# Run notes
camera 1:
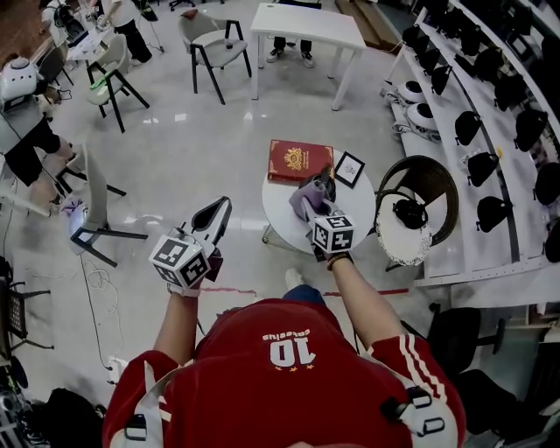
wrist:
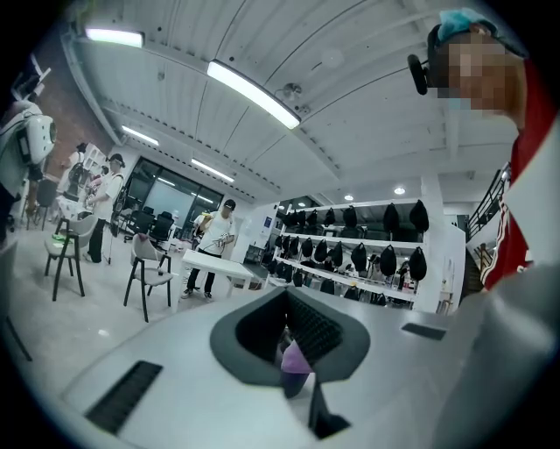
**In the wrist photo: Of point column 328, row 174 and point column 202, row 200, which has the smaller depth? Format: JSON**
{"answer": "point column 328, row 174"}

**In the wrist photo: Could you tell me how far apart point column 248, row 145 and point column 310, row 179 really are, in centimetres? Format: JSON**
{"answer_cm": 157}

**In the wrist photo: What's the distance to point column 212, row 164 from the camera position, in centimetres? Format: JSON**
{"answer_cm": 355}

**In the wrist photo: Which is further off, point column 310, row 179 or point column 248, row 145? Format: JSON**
{"answer": "point column 310, row 179"}

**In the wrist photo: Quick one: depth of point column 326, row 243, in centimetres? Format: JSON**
{"answer_cm": 166}

